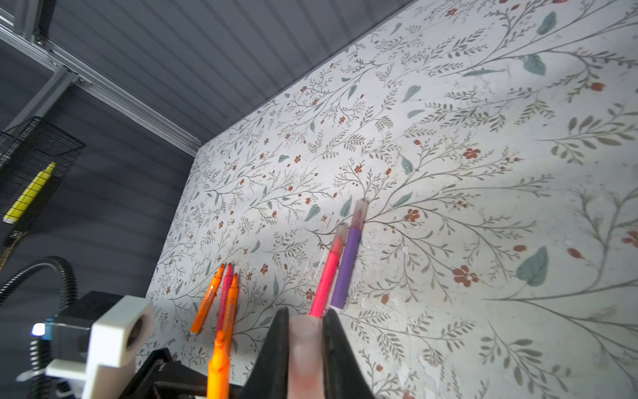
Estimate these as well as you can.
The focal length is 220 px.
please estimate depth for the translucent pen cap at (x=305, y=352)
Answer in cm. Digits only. 6.9
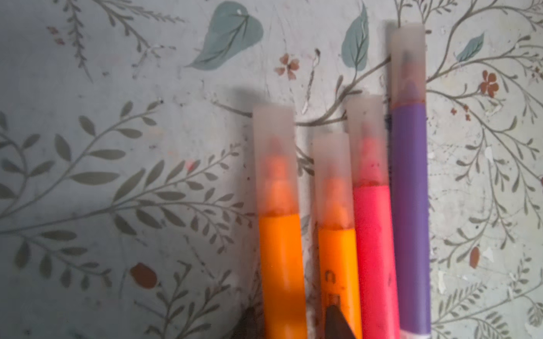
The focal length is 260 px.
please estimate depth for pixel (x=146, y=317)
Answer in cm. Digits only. 9.0
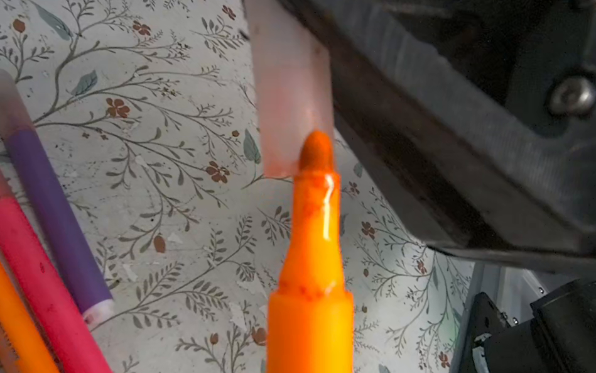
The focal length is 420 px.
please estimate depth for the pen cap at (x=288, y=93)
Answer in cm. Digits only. 8.3
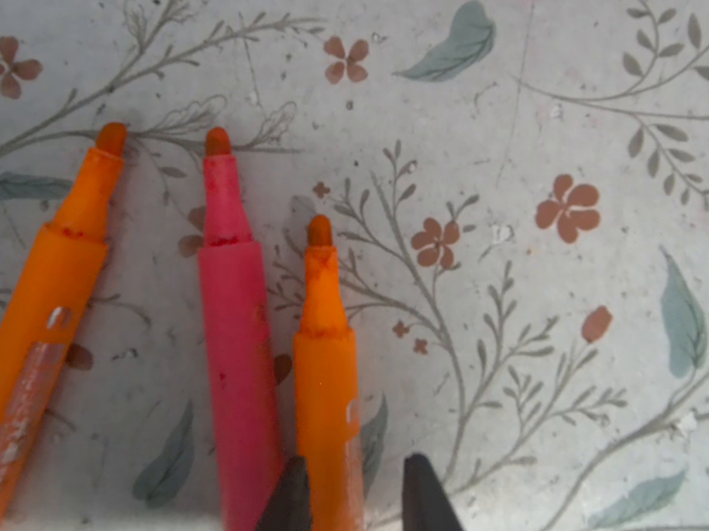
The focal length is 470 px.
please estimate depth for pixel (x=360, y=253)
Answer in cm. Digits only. 12.0
